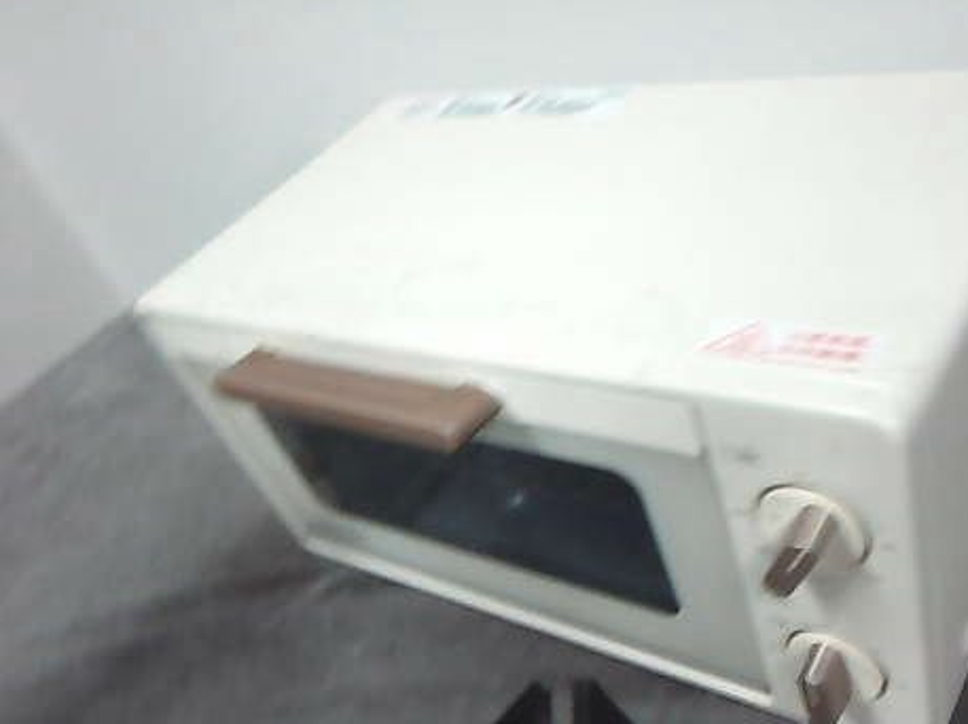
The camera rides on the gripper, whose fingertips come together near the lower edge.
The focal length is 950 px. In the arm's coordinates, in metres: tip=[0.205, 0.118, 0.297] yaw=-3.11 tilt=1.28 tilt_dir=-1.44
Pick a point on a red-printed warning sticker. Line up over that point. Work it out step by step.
Red-printed warning sticker: pixel (789, 344)
Spot straight below the gripper: below the image
Error right in the image ≈ 0.050 m
Error up in the image ≈ 0.170 m
Image right, in the arm's axes = (cos(yaw), sin(yaw)) = (cos(-3.11), sin(-3.11)) = (-1.000, -0.032)
Image up, in the arm's axes = (-sin(yaw), cos(yaw)) = (0.032, -1.000)
Move = error right × image right + error up × image up = 0.050 × (-1.000, -0.032) + 0.170 × (0.032, -1.000) = (-0.045, -0.172) m
Target = tip + move = (0.205, 0.118) + (-0.045, -0.172) = (0.160, -0.054) m
Length of the move = √((-0.045)² + (-0.172)²) = 0.178 m
Lined up already (within 0.02 m)? 0.178 ≥ 0.02, so no
